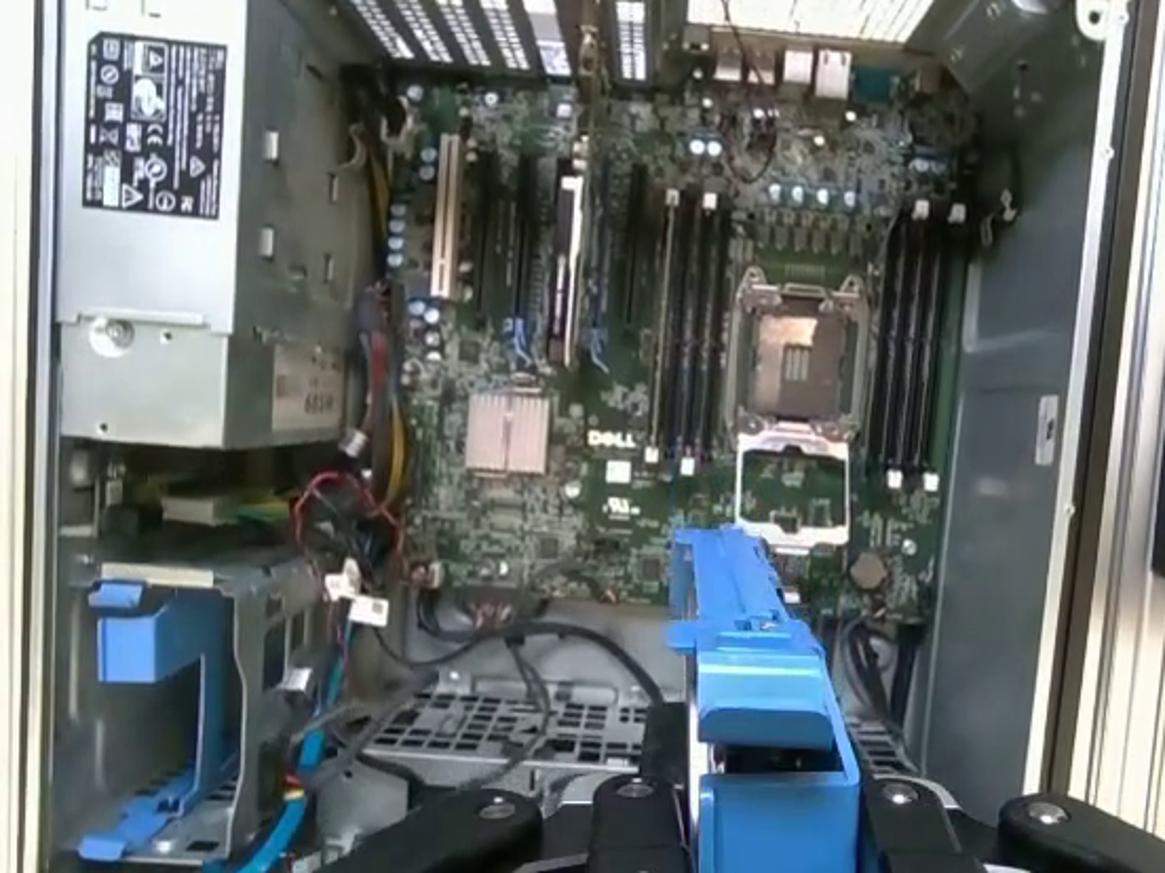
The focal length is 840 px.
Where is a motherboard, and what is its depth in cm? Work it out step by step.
Position in the image: (682, 302)
Edges: (663, 600), (681, 92)
Apparent size = √((681 − 663)² + (600 − 92)²) = 508 px
Real size ≈ 28.6 cm
Depth = focal length × real size / apparent size = 840 × 28.6 / 508 = 47.3 cm
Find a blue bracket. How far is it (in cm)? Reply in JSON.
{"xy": [157, 633], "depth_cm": 33.5}
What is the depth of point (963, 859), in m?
0.098
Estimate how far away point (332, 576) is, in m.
0.421
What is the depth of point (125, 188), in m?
0.313
